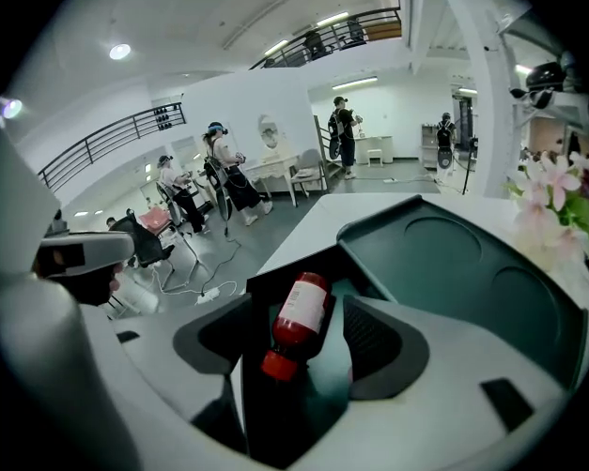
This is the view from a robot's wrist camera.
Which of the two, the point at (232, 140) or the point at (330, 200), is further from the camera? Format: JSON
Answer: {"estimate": "point at (232, 140)"}
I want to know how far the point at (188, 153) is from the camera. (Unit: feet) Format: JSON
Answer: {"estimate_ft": 11.7}
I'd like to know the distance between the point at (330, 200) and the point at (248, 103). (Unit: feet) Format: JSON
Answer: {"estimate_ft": 9.2}
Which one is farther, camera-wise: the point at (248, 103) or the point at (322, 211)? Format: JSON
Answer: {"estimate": "point at (248, 103)"}
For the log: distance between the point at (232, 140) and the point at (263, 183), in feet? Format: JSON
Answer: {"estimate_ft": 3.9}
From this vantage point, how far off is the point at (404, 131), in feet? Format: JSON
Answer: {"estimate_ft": 8.6}
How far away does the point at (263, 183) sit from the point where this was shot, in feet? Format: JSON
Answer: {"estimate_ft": 9.3}
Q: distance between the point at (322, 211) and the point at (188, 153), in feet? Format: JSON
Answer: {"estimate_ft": 17.6}
